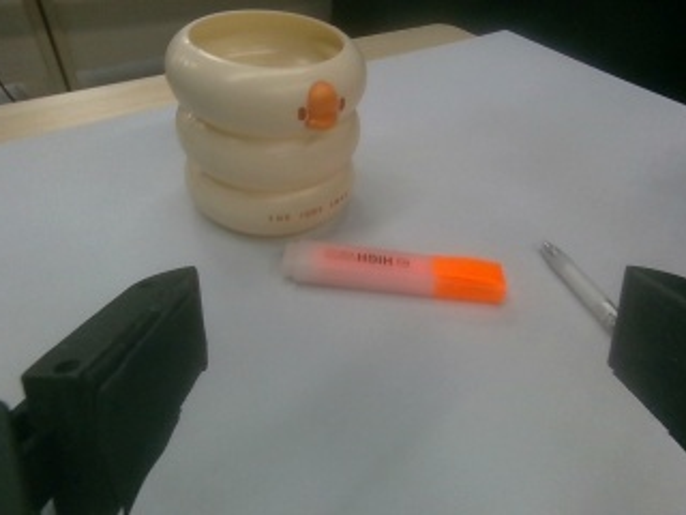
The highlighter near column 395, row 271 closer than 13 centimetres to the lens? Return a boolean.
False
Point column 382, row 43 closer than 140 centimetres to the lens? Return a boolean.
True
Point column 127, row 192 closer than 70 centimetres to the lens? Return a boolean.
True
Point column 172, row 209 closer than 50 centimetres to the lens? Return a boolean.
True
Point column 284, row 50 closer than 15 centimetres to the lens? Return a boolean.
False
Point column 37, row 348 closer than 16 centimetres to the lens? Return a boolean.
False
